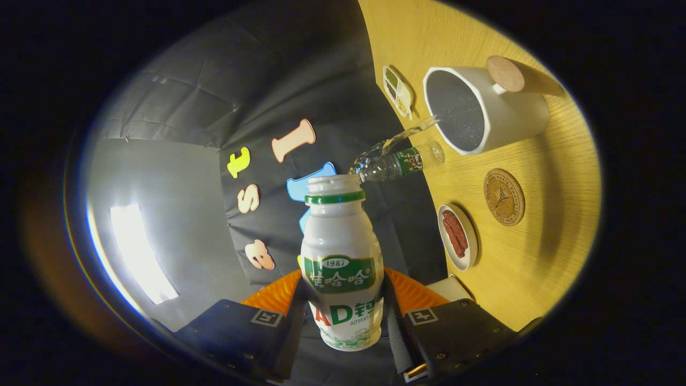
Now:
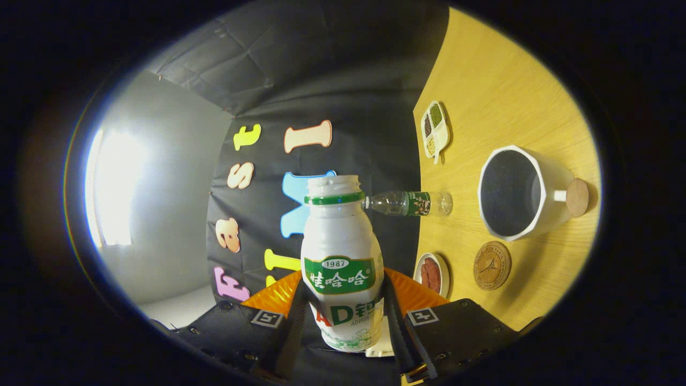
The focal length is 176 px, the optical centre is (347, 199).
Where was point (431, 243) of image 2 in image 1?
[442, 195]
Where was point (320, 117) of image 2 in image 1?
[296, 119]
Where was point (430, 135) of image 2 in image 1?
[396, 97]
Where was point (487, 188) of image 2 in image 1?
[437, 112]
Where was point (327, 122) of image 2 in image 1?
[304, 121]
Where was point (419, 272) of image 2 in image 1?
[443, 227]
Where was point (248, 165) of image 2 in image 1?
[252, 187]
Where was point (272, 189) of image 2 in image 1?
[281, 200]
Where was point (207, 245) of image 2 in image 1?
[245, 272]
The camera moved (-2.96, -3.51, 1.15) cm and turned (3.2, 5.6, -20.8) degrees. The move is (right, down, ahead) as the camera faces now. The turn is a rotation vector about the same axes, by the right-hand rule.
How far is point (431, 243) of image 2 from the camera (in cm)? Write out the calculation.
Match in image 1: (442, 195)
Lens distortion: too large to triangulate
Depth by eye ≈ 41.1 cm
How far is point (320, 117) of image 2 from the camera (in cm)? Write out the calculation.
Match in image 1: (296, 119)
Lens distortion: too large to triangulate
Depth by eye ≈ 83.8 cm
